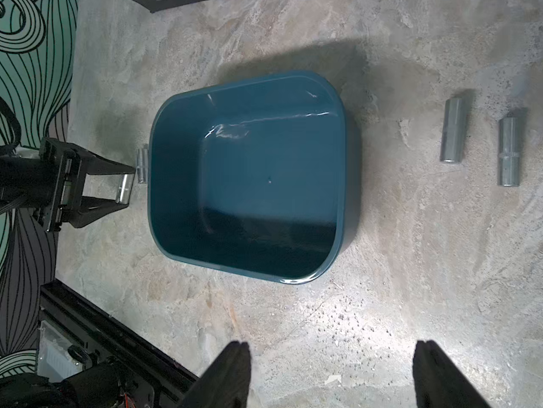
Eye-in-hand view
pixel (x=360, y=94) depth value	258 mm
pixel (x=512, y=13) distance from lens	181 mm
distance to pixel (x=110, y=374) minus distance to pixel (x=371, y=115)	236 mm
closer to viewer pixel (x=370, y=33) vs pixel (x=514, y=254)	Pixel (x=514, y=254)
depth reading for pixel (x=508, y=123)	176 mm
pixel (x=360, y=94) ↔ pixel (x=512, y=13) distance	128 mm
